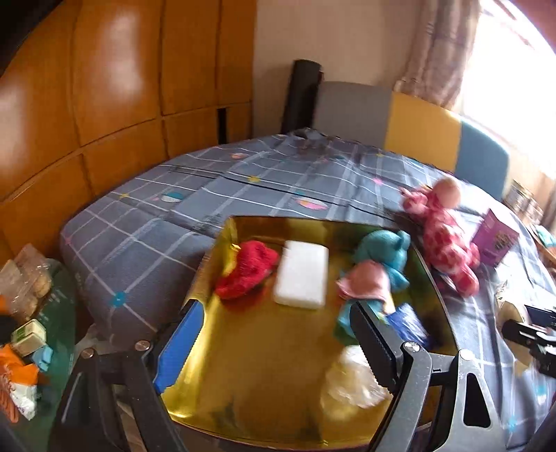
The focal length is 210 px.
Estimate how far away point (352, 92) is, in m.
0.797
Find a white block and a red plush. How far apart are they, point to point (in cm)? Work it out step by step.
White block: at (302, 278), depth ≈ 25.0 cm
Red plush: at (248, 269), depth ≈ 24.8 cm
Gap in the image plane ≈ 6.5 cm
Depth gap = 25.0 - 24.8 = 0.2 cm
Straight-line distance = √(gap in the image plane² + depth gap²) = √(6.5² + 0.2²) = 6.5 cm
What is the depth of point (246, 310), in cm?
23.8
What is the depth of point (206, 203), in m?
0.425
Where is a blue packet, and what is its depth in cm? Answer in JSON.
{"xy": [407, 323], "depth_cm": 18.9}
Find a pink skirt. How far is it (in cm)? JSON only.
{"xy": [377, 268], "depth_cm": 23.5}
